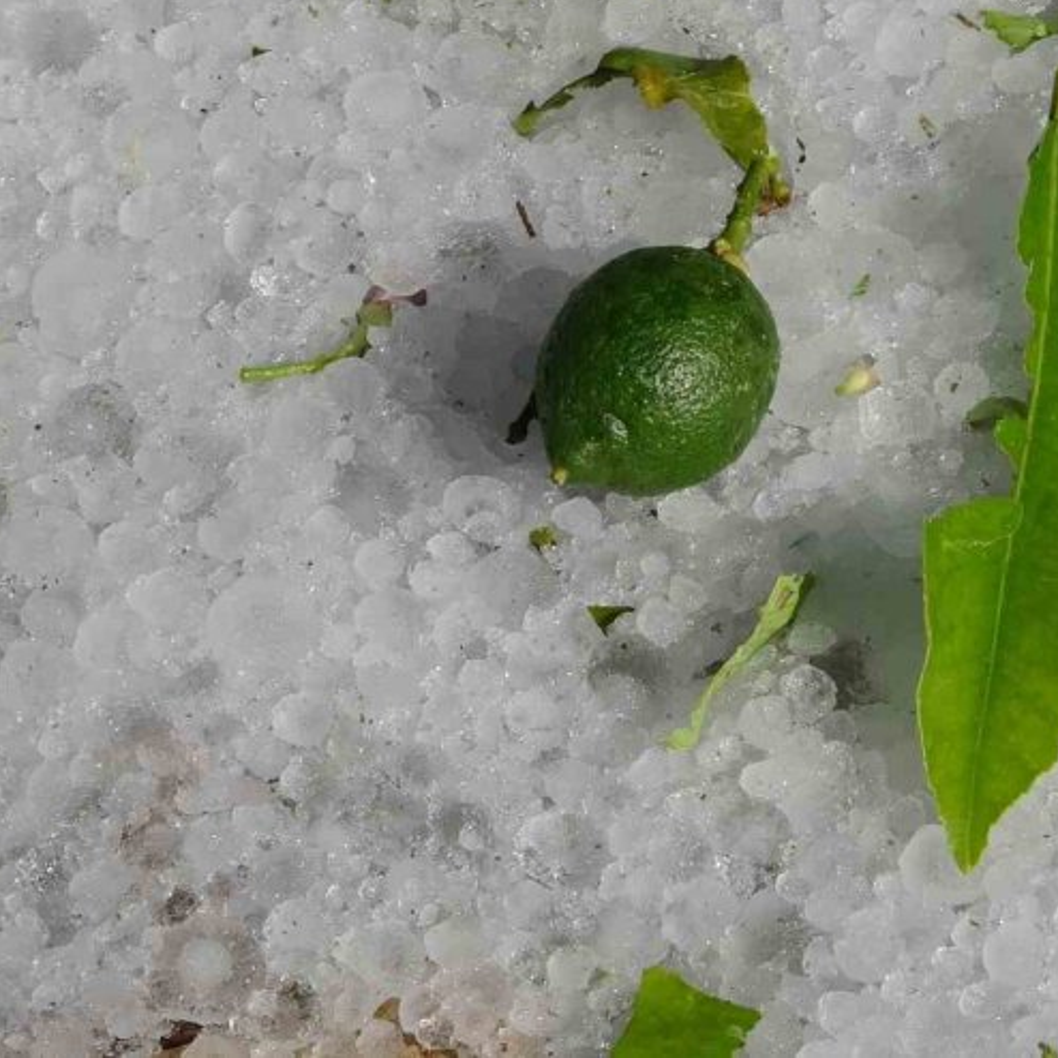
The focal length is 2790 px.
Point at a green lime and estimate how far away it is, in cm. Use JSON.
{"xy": [656, 371], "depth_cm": 37.1}
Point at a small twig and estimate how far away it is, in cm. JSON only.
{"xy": [343, 350], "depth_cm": 40.7}
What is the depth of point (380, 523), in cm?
40.8
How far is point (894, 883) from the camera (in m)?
0.40
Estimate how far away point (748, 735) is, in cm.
40.5
